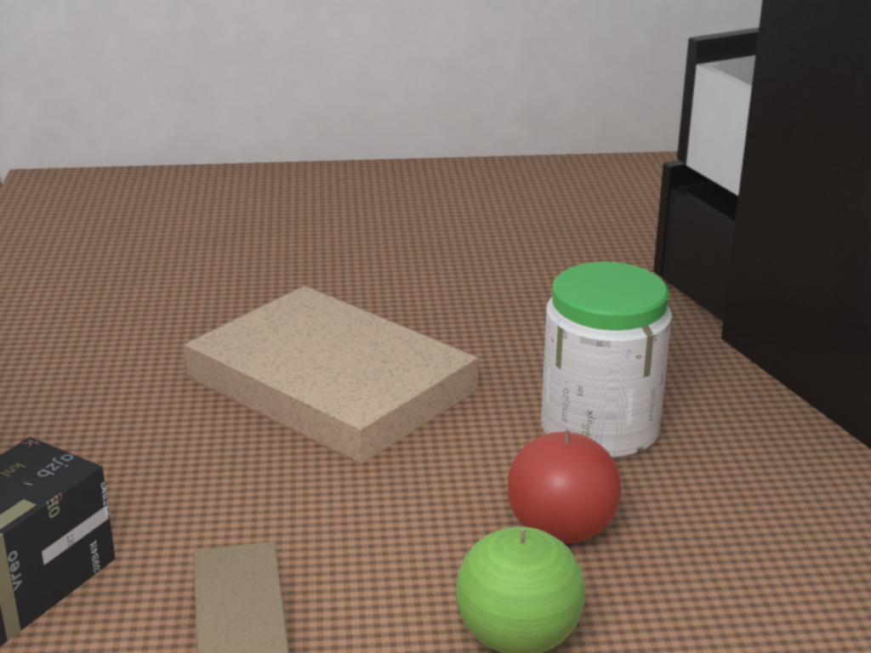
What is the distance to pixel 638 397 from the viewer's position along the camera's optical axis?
953 mm

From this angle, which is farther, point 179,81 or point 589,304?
point 179,81

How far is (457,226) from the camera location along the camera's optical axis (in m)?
1.34

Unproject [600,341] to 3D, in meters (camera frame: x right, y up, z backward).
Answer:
(0.114, -0.010, -0.928)

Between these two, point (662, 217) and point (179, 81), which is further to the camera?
point (179, 81)

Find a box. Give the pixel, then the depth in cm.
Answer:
(333, 371), 102.9 cm

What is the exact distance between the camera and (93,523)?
0.85 metres

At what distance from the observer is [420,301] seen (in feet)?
3.93

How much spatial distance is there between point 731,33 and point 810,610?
50.9 cm

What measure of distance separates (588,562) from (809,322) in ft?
0.94

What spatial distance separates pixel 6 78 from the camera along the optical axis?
141.8 cm

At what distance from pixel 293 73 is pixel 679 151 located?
477 mm

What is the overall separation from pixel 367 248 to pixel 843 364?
48.2 centimetres

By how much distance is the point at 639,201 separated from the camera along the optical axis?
1397 millimetres

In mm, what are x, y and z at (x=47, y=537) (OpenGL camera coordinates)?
(-235, -128, -813)

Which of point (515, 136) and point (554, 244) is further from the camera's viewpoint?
point (515, 136)

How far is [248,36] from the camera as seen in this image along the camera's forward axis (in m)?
1.42

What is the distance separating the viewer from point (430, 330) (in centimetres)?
115.0
